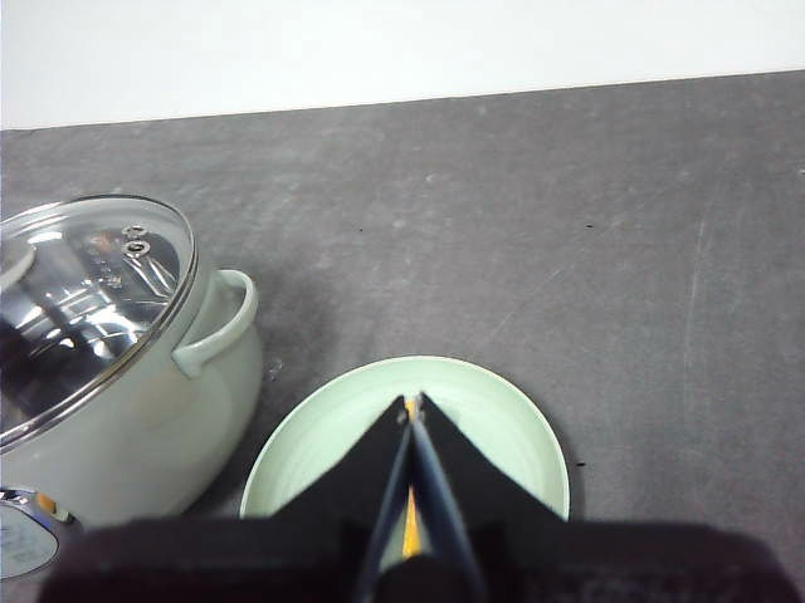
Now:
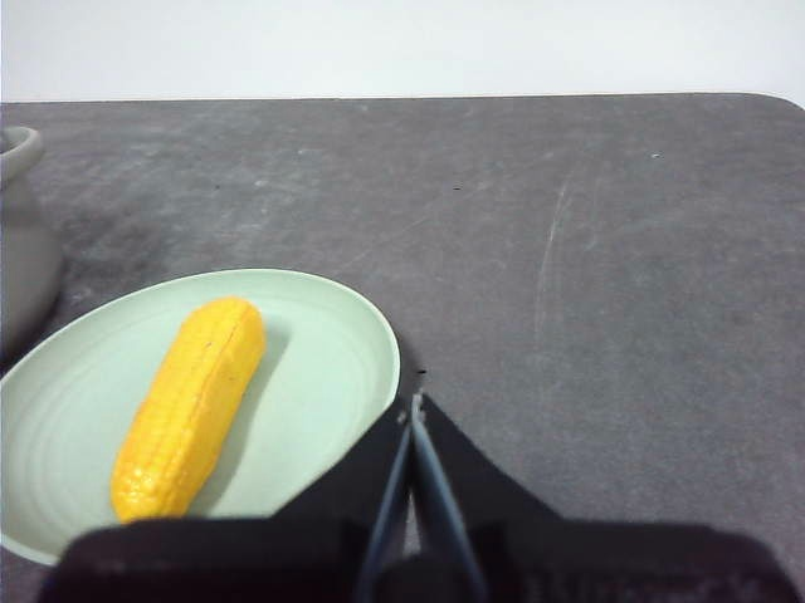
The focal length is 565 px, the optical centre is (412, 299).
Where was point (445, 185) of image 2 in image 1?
[578, 221]
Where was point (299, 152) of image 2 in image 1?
[428, 180]
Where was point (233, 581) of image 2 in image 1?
on the gripper
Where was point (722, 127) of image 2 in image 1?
out of view
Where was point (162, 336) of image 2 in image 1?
[354, 420]
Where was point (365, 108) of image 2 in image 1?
[483, 110]
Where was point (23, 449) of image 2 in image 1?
hidden
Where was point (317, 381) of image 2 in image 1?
hidden
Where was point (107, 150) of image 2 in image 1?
[254, 184]
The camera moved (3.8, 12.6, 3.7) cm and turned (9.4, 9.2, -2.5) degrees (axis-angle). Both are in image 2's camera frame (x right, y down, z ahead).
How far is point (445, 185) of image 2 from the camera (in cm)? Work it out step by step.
Same point in image 1: (578, 221)
Lens distortion: small
With the camera's turn undone = (578, 221) rotated by (-9.4, -9.2, 2.5) degrees = (483, 320)
Parallax in y = 320 - 185 = 135 px
Pixels from centre = 320 - 299 = 21 px
Depth = (focal length × move down - pixels from centre × move ahead) / parallax = (565 × 12.6 - 21 × 3.7) / 135 = (7119 - 77.7) / 135 = 7041.3 / 135 = 52.2 cm
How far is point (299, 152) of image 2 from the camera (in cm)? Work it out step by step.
Same point in image 1: (428, 180)
Lens distortion: small
With the camera's turn undone = (428, 180) rotated by (-9.4, -9.2, 2.5) degrees = (340, 273)
Parallax in y = 273 - 152 = 121 px
Pixels from centre = 273 - 299 = -26 px
Depth = (focal length × move down - pixels from centre × move ahead) / parallax = (565 × 12.6 - (-26) × 3.7) / 121 = (7119 - (-96.2)) / 121 = 7215.2 / 121 = 59.6 cm
